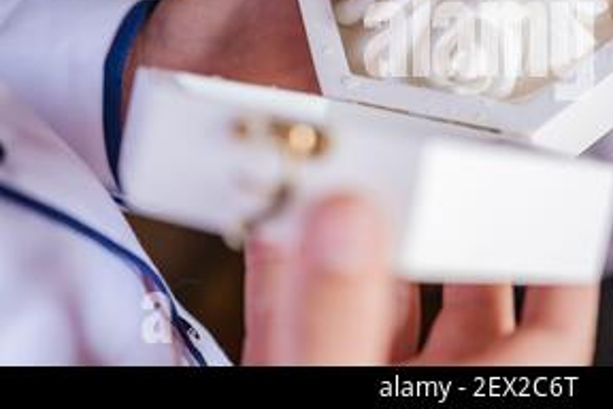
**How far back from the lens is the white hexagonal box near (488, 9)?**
~0.454 metres.

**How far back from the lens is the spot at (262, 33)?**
~0.543 metres.

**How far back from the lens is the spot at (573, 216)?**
~0.429 metres.

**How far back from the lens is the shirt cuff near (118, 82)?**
~0.565 metres.

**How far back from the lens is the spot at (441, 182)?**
~0.403 metres.

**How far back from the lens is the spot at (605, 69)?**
~0.452 metres.

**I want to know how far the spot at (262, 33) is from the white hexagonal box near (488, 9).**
~0.113 metres.

